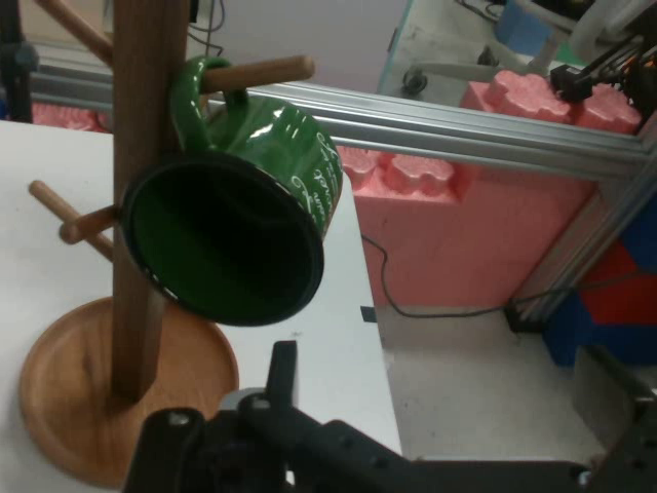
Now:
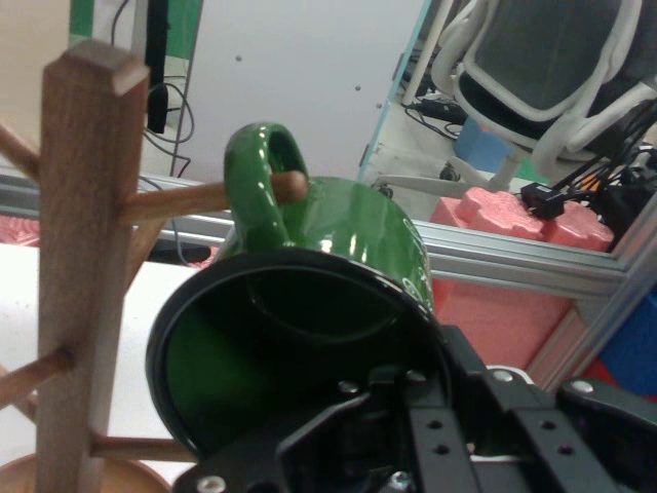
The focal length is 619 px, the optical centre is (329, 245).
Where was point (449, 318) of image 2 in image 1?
[473, 201]
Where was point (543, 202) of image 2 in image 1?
[571, 85]
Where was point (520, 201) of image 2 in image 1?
[549, 84]
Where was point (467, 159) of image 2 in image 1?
[507, 43]
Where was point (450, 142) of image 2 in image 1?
[490, 24]
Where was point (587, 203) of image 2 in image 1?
[619, 86]
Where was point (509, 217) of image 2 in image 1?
[536, 100]
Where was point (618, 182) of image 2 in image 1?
[652, 63]
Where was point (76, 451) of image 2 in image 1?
[146, 282]
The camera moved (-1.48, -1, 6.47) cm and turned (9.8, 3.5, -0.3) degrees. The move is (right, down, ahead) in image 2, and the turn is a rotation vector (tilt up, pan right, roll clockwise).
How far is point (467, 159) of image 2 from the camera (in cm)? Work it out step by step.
Match in image 1: (507, 43)
Lens distortion: small
Corrected for the turn = (507, 43) rotated by (-9.8, -3.5, 0.3) degrees = (461, 158)
Shift in x = 461 - 467 = -6 px, too small to triangulate
Estimated depth ≈ 259.7 cm
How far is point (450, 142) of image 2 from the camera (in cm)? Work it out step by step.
Match in image 1: (490, 24)
Lens distortion: small
Corrected for the turn = (490, 24) rotated by (-9.8, -3.5, 0.3) degrees = (445, 140)
Shift in x = 445 - 450 = -5 px, too small to triangulate
Estimated depth ≈ 282.8 cm
